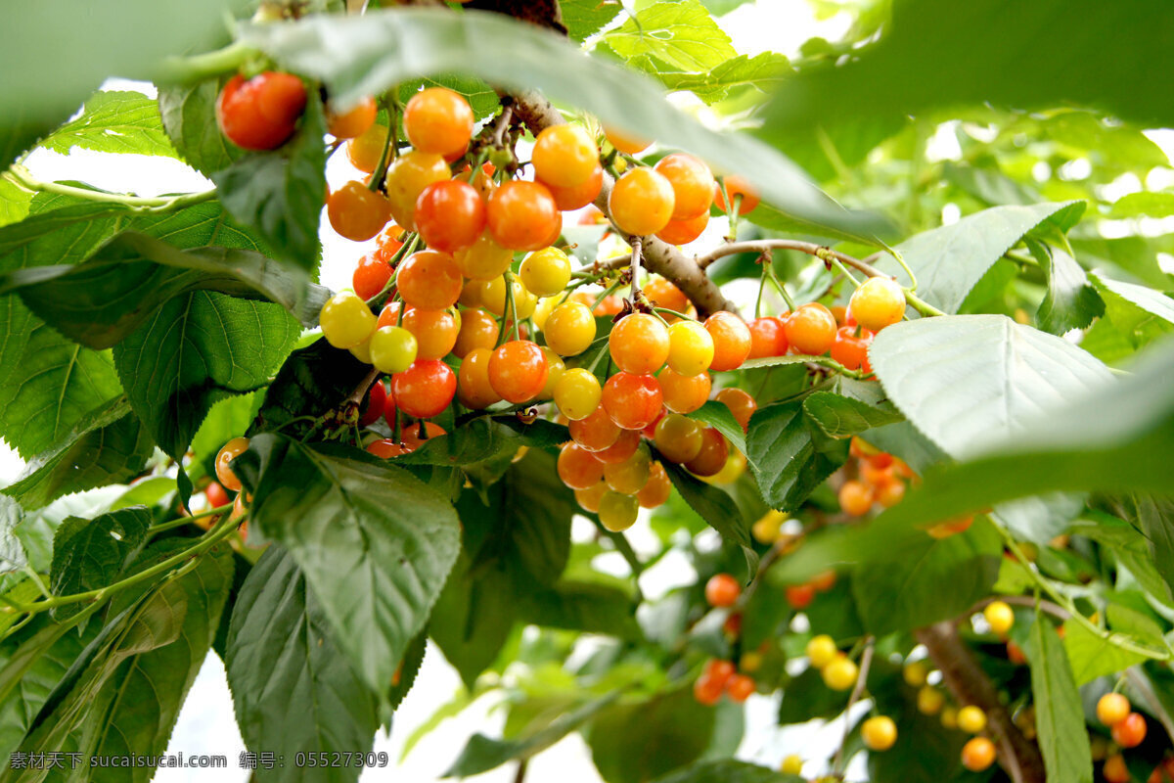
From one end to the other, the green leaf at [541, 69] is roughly 0.11 metres.
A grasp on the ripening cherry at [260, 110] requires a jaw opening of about 0.02 metres.
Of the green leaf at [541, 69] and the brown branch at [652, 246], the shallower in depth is the green leaf.
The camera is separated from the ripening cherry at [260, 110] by 0.23 metres.
